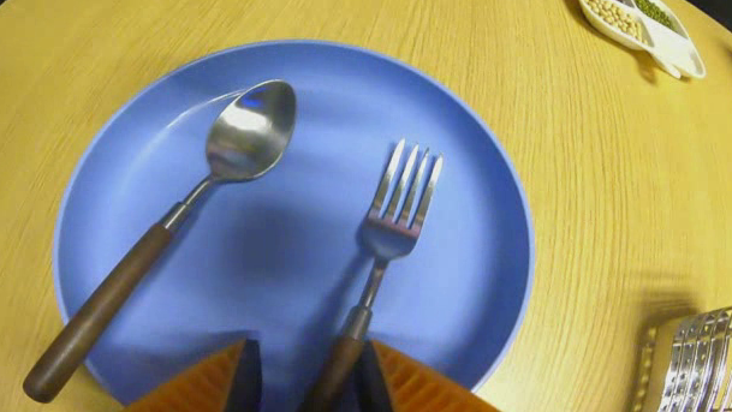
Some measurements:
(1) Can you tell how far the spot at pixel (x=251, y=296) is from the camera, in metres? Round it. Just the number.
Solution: 0.15
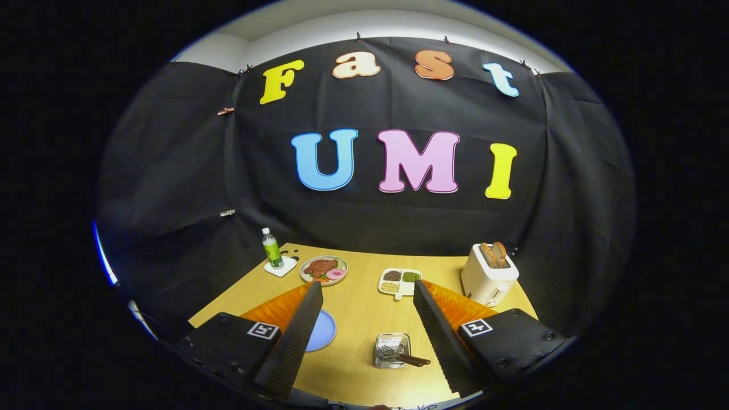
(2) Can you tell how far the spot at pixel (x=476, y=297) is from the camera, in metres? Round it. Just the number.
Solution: 0.43
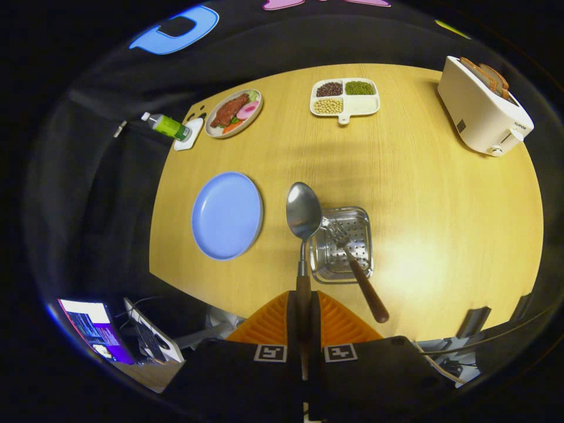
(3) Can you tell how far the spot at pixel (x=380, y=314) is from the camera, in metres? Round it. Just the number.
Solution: 0.10
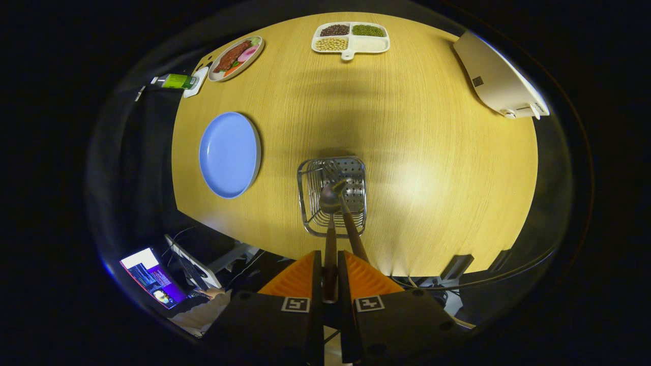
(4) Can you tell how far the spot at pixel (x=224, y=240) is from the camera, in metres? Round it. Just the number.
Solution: 1.18
